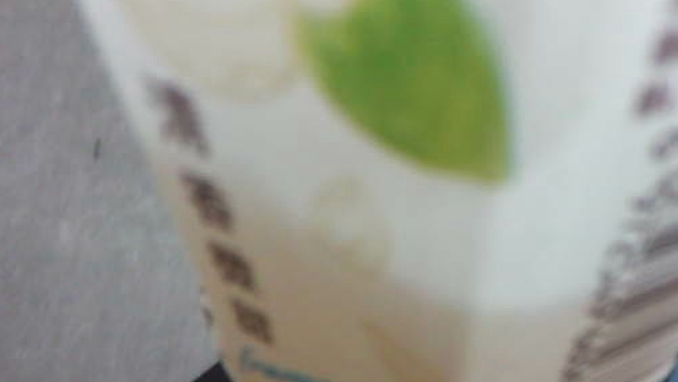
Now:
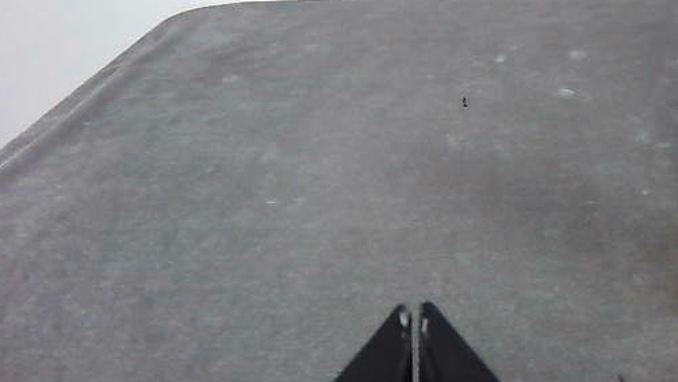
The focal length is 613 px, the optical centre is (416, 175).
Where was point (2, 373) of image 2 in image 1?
out of view
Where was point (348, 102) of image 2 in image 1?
out of view
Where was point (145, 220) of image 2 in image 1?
out of view
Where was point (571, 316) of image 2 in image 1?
out of view
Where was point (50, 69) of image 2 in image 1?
out of view
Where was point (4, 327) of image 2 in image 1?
out of view
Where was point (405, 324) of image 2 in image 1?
on the gripper
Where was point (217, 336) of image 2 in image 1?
out of view
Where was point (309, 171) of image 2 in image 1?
out of view
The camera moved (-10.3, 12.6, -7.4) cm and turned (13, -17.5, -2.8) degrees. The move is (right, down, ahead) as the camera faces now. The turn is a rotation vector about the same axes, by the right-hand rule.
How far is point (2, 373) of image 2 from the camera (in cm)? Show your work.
Same point in image 1: out of view, so can't triangulate
Depth ≈ 27.7 cm
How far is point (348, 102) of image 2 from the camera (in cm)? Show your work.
Same point in image 1: out of view, so can't triangulate
Depth ≈ 47.3 cm
